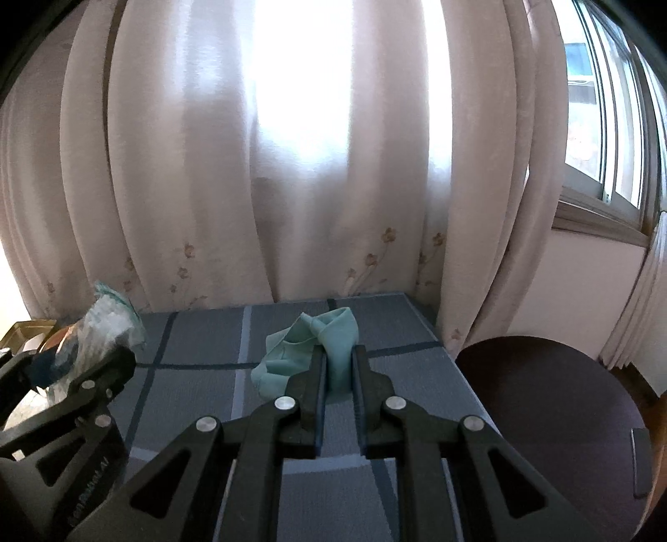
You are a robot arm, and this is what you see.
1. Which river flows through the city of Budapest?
The Danube flows through Budapest.
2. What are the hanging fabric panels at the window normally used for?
Blocking light and giving privacy
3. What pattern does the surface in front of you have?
Blue-grey with a checked pattern
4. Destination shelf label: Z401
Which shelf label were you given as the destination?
Z401
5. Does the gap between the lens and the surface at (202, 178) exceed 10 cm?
yes
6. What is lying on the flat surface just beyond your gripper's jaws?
A pale green cloth
